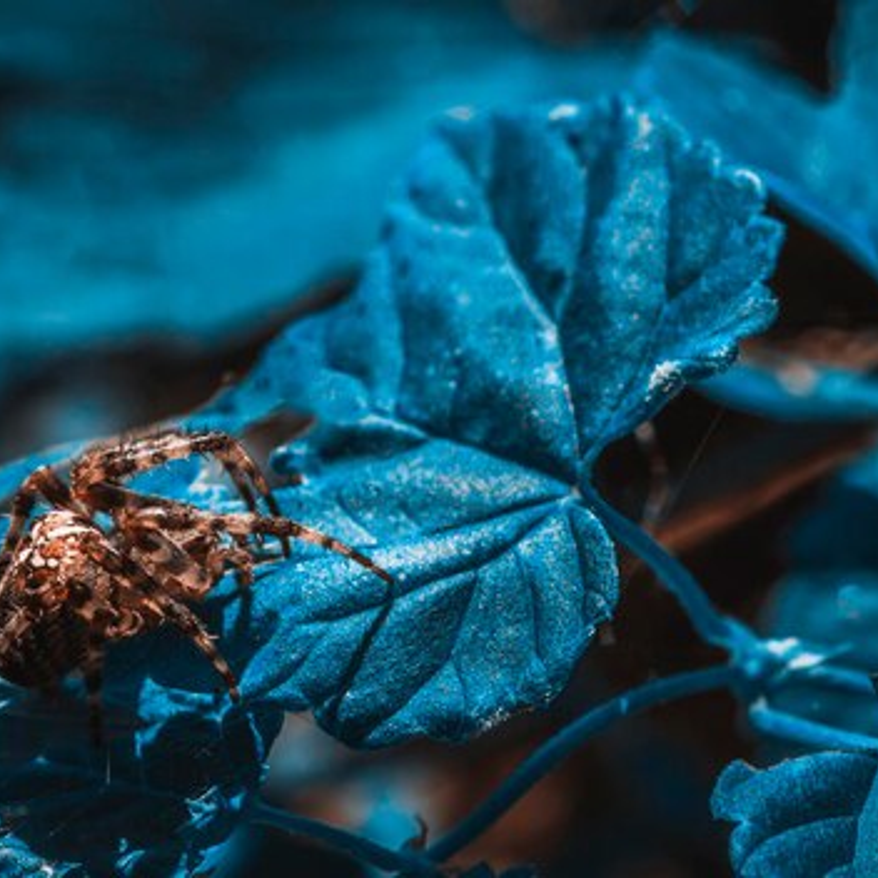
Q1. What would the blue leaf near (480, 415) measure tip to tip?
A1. About 35 millimetres

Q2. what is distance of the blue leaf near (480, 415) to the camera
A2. About 124 millimetres

